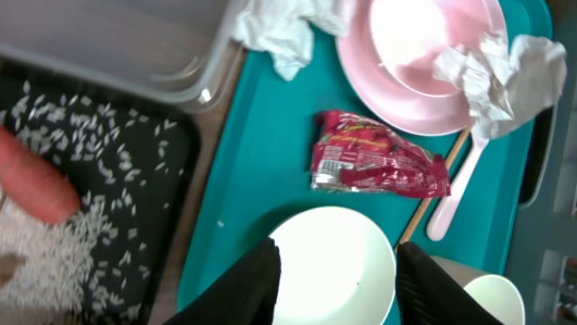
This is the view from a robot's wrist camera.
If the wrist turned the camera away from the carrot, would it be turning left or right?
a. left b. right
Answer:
b
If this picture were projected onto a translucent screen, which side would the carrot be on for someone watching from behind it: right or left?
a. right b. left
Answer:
a
